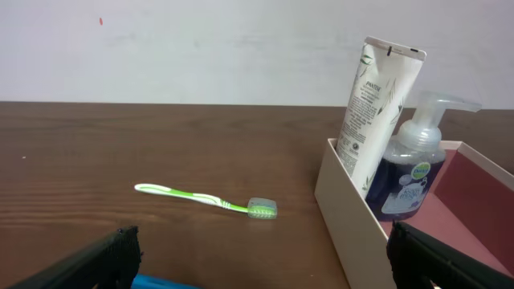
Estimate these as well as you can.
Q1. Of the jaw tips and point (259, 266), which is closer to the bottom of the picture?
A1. point (259, 266)

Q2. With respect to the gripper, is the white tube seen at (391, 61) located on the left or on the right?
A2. right

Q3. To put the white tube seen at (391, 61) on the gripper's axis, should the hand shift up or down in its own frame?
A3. up

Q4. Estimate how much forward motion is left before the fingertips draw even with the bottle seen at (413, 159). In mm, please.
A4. around 177 millimetres

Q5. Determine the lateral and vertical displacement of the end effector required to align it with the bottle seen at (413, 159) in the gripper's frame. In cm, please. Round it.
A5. right 17 centimetres, then down 7 centimetres

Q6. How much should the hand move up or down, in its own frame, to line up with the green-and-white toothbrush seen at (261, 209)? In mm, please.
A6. down 139 millimetres

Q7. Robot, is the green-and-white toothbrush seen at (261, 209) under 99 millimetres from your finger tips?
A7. no

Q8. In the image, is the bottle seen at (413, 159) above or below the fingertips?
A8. above

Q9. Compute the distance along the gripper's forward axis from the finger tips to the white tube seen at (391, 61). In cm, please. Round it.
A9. around 18 centimetres

